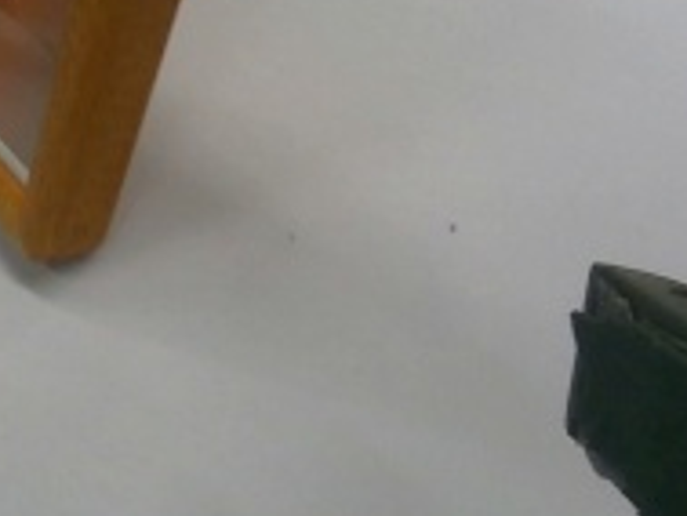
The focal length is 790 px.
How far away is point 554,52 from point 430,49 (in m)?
0.040

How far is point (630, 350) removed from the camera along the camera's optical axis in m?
0.091

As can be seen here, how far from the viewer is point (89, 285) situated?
0.194 m

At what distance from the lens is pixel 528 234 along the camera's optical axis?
221mm

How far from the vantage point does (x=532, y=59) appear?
10.68 inches

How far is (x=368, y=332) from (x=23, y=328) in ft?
0.277

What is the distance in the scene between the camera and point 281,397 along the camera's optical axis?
0.181 metres

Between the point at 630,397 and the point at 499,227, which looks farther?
the point at 499,227

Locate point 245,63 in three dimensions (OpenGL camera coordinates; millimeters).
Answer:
(-33, 63, -257)

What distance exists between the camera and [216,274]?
0.201m

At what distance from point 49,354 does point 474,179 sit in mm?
126

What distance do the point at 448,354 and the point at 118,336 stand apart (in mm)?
79

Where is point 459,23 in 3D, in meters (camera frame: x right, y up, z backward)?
(0.038, 0.080, -0.281)

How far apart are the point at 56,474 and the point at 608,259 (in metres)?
0.148

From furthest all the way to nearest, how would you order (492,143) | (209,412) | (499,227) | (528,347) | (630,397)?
(492,143) → (499,227) → (528,347) → (209,412) → (630,397)

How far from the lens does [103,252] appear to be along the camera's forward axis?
0.660 feet

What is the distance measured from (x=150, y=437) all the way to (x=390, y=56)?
15.4 cm

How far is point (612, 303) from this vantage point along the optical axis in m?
0.094

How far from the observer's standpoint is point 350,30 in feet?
0.896

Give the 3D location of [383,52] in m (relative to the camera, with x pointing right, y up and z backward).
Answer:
(0.012, 0.068, -0.267)

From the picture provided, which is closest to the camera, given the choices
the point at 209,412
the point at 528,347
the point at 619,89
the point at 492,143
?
the point at 209,412

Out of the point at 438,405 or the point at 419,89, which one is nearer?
the point at 438,405

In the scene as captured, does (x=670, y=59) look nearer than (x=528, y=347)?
No
